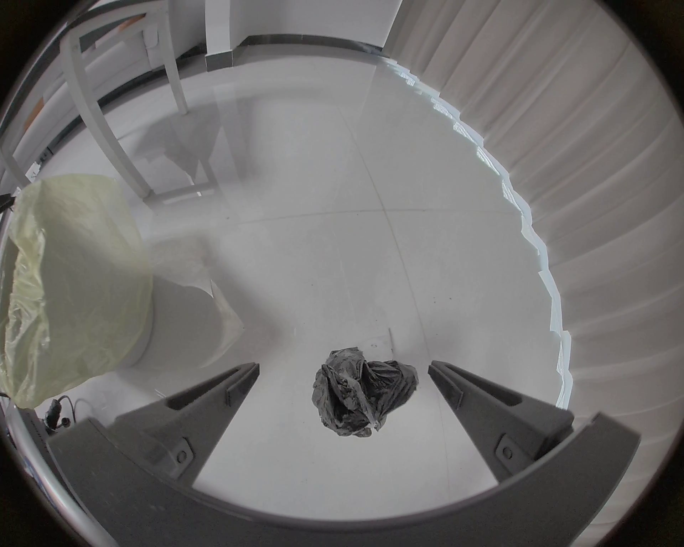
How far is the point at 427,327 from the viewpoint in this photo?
1.024 feet

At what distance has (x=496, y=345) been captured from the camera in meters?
0.337

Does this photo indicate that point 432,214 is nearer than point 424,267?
No

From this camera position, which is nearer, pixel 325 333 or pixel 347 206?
pixel 325 333

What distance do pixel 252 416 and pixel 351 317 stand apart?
0.214m

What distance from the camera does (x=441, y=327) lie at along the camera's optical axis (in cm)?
31.8

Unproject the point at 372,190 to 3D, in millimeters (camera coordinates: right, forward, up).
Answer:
(64, 379, 181)

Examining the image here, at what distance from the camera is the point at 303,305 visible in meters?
0.278

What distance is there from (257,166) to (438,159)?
534 mm

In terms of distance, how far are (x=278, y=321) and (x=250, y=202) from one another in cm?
22.1

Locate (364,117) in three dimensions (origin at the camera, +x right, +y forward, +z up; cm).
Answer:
(7.1, 48.8, 50.9)

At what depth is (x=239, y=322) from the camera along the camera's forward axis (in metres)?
0.249

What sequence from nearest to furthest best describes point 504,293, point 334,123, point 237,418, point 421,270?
point 237,418, point 421,270, point 504,293, point 334,123

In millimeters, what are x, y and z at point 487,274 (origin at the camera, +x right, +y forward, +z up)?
(363, 390, 0)

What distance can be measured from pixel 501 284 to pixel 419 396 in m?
0.363

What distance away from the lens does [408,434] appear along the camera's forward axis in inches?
9.64

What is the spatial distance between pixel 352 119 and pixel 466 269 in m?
0.539

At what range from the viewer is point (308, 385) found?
243 mm

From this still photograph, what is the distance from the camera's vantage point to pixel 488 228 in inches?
17.68

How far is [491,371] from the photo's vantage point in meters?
0.315

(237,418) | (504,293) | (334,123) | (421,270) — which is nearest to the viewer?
(237,418)

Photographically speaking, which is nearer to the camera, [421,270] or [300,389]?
[300,389]

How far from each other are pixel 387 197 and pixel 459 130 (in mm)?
777
